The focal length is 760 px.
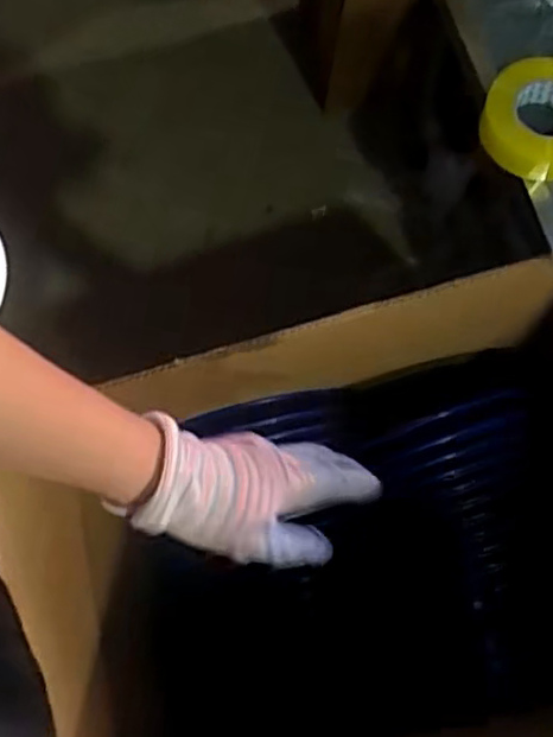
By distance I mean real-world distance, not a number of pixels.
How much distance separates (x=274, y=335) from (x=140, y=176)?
831 millimetres

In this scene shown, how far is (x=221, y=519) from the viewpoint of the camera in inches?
17.87

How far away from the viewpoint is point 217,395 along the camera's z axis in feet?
2.627

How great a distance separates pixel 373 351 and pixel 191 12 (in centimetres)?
89.5

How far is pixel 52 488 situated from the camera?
716 millimetres

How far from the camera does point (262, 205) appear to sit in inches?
53.25

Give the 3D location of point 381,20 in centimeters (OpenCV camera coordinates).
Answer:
(16.6, -55.2, 115.5)

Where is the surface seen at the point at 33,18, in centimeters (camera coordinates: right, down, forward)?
(-46.3, -66.7, 142.1)

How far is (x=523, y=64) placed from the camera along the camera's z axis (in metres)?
0.815

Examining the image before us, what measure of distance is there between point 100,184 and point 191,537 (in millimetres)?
1094

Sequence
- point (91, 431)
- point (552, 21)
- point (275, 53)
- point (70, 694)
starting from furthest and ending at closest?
point (275, 53) > point (552, 21) > point (70, 694) > point (91, 431)

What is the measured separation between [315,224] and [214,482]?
0.929 m

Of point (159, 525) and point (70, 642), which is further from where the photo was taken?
point (70, 642)

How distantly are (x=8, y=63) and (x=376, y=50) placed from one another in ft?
2.306

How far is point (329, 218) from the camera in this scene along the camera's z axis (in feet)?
4.302

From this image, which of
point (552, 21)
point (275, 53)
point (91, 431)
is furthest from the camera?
point (275, 53)

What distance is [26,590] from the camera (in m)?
0.669

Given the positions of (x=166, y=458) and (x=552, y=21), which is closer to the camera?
(x=166, y=458)

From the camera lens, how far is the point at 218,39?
4.337 feet

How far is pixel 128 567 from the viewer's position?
846 millimetres

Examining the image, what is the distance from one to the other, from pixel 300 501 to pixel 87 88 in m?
1.162

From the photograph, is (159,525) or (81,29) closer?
(159,525)

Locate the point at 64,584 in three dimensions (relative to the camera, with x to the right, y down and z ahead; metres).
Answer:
(-0.189, 0.192, 0.728)
